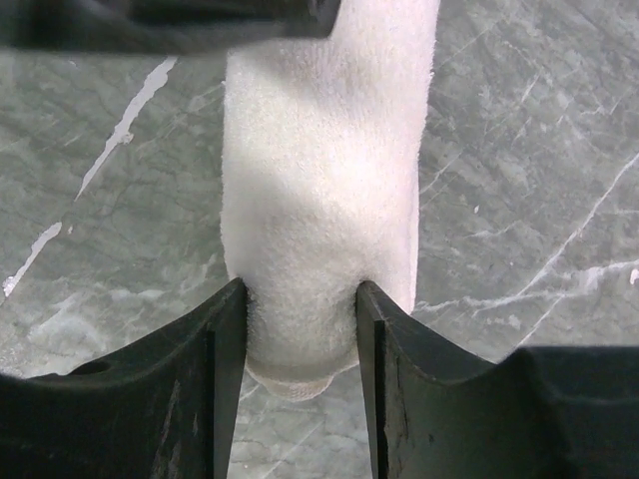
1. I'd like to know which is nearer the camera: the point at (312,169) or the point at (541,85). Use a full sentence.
Comparing the point at (312,169) with the point at (541,85), the nearer to the camera is the point at (312,169).
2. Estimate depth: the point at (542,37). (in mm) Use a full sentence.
From the lens, the point at (542,37) is about 215 millimetres away.
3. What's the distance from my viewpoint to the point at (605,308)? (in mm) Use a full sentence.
In this image, the depth of the point at (605,308) is roughly 239 millimetres.
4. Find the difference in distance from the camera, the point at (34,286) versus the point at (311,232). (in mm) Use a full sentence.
The depth of the point at (34,286) exceeds that of the point at (311,232) by 26 millimetres.
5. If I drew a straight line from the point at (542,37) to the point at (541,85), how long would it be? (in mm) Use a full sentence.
Between the point at (542,37) and the point at (541,85), the distance is 24 millimetres.
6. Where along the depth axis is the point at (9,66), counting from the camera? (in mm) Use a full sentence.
The distance between the camera and the point at (9,66) comes out to 147 millimetres.
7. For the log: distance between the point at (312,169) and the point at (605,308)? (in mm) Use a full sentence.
The distance separating the point at (312,169) and the point at (605,308) is roughly 206 millimetres.
